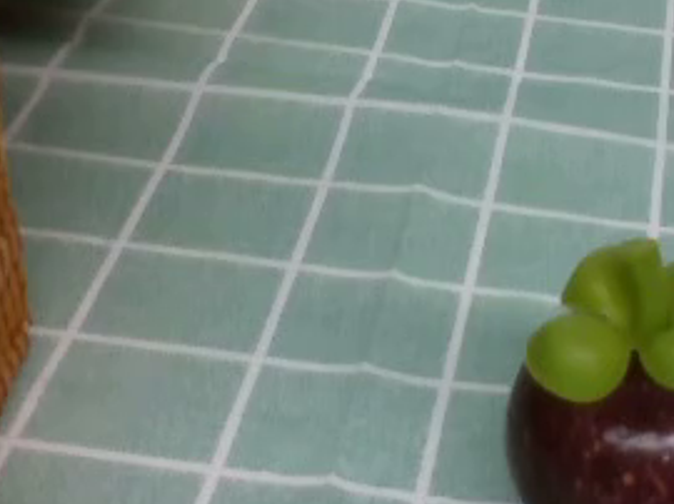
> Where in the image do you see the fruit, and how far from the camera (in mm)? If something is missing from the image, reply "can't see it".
(665, 422), 287mm
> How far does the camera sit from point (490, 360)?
The camera is 378mm from point (490, 360).
